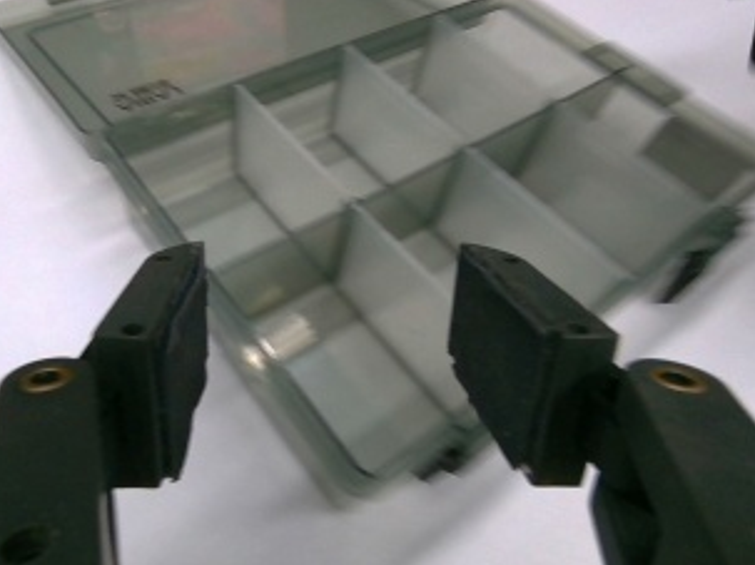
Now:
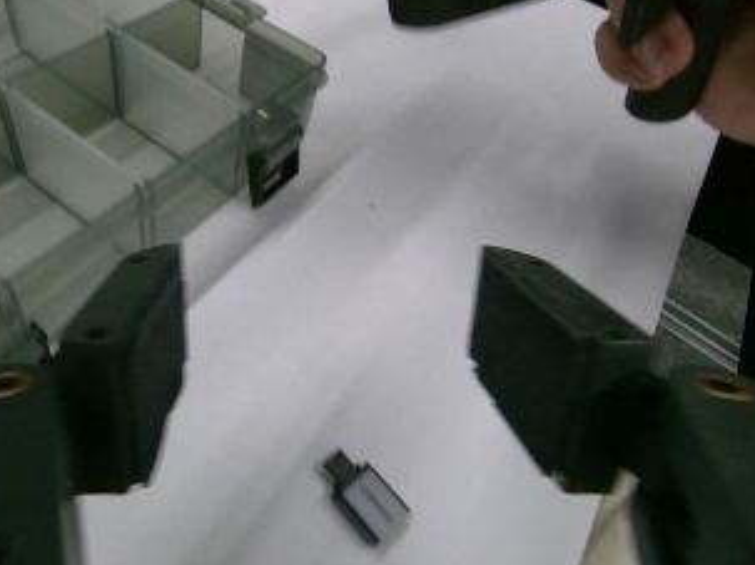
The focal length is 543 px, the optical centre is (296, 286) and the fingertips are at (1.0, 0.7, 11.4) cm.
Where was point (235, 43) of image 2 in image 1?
[648, 122]
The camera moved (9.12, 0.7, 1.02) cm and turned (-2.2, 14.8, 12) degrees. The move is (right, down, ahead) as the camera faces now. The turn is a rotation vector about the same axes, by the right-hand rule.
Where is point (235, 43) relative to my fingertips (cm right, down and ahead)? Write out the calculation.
Match in image 1: (648, 122)
Lens distortion: small
Without the rotation = (648, 122) rotated by (2.2, -14.8, -12) degrees = (440, 69)
Parallax in x = 440 - 235 = 205 px
Pixels from centre = 440 - 296 = 144 px
Depth = (focal length * move right - pixels from centre * move ahead) / parallax = (543 * 9.12 - 144 * 1.02) / 205 = (4952.16 - 146.88) / 205 = 4805.28 / 205 = 23.4 cm
Right of the camera = (x - centre x) * depth / focal length = (235 - 296) * 23.4 / 543 = -2.6 cm
Down from the camera = (y - centre y) * depth / focal length = (43 - 286) * 23.4 / 543 = -10.5 cm
From the fingertips = (right, down, depth) - fingertips = (-2.6, -10.5, 23.4) - (1.0, 0.7, 11.4) = (-3.6, -11.2, 12.0) cm
Between the fingers? no
